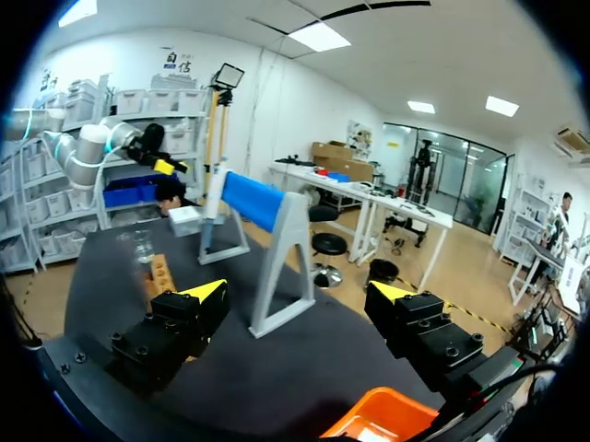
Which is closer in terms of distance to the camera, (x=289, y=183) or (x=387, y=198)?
(x=387, y=198)

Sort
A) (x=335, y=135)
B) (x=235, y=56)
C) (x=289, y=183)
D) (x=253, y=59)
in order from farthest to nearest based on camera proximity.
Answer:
(x=335, y=135), (x=289, y=183), (x=253, y=59), (x=235, y=56)

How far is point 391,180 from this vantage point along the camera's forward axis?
17.852ft

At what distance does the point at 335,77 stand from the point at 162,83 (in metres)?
3.093

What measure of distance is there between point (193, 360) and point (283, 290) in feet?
0.915

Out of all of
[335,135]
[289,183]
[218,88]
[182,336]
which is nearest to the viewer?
[182,336]

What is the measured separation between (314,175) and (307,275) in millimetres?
1953

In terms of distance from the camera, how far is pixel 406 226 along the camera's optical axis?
276.9 cm

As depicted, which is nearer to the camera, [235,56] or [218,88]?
[218,88]

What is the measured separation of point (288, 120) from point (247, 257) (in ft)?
9.493

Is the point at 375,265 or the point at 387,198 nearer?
the point at 375,265

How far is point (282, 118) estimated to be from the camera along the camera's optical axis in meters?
2.843

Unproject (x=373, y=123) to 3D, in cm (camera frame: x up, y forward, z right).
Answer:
(255.0, 471.7, 208.5)

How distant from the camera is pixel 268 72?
2.327 m

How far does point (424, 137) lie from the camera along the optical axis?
4.395 meters

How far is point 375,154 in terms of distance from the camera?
17.226 feet

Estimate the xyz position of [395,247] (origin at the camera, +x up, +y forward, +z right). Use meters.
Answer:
(-0.447, 2.451, 1.336)

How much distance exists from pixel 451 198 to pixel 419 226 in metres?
2.812

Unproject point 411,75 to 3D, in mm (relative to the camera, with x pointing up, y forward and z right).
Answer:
(2282, 2164, 1843)

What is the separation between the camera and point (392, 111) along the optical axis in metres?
4.598

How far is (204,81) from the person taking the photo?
179.9 cm

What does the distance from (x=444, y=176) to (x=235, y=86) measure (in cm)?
531.8

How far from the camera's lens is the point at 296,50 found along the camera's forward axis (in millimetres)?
2143
